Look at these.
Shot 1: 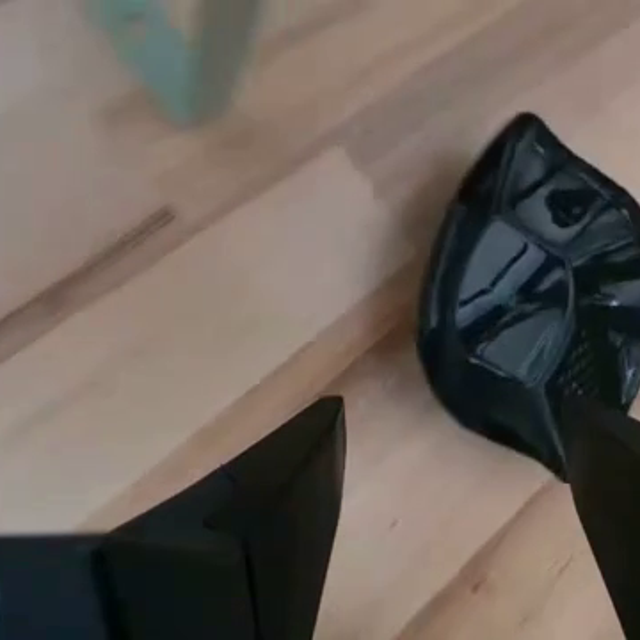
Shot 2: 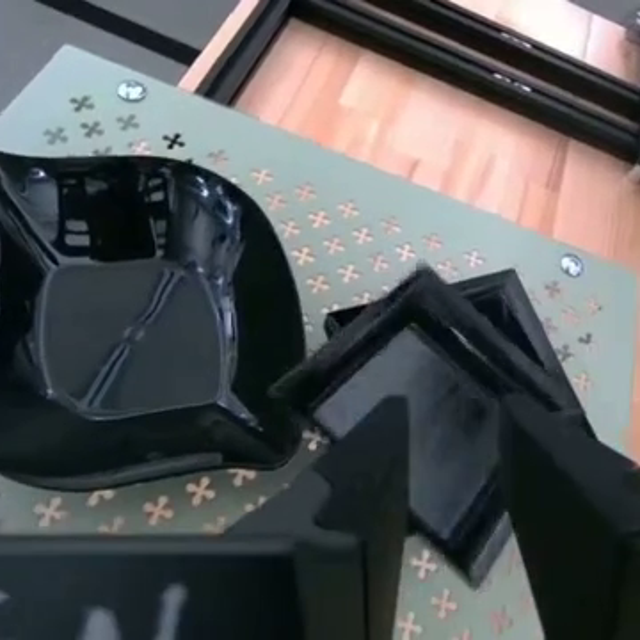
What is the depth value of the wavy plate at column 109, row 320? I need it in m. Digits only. 0.154
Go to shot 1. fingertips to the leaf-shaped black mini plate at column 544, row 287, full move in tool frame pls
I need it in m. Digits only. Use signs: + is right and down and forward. +0.030, -0.008, +0.067
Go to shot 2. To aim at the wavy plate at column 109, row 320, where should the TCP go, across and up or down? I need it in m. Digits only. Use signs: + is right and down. -0.090, -0.004
